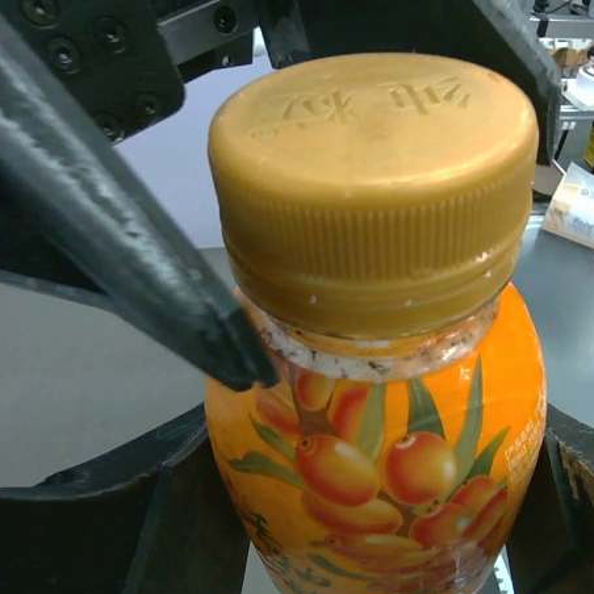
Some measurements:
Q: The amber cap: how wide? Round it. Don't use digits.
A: Four centimetres.
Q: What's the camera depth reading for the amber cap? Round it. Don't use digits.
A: Five centimetres.
